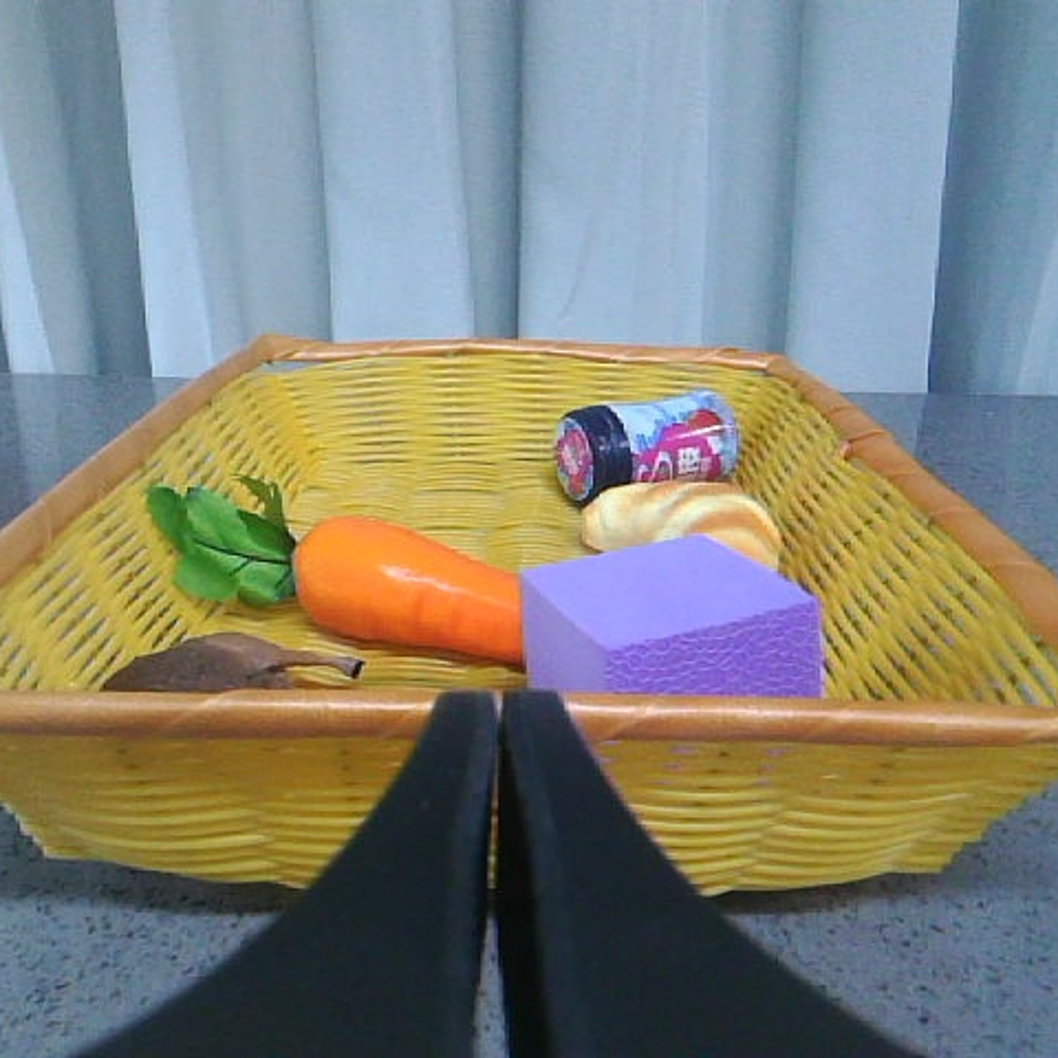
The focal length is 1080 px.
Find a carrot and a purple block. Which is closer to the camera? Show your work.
Carrot: pixel (380, 583), depth ≈ 36.5 cm
Purple block: pixel (684, 616), depth ≈ 26.0 cm
Depths: 26.0 < 36.5
Closer to the camera: purple block
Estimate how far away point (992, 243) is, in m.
0.699
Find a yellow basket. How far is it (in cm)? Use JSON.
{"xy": [977, 682], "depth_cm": 27.1}
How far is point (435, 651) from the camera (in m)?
0.380
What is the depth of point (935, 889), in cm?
28.1
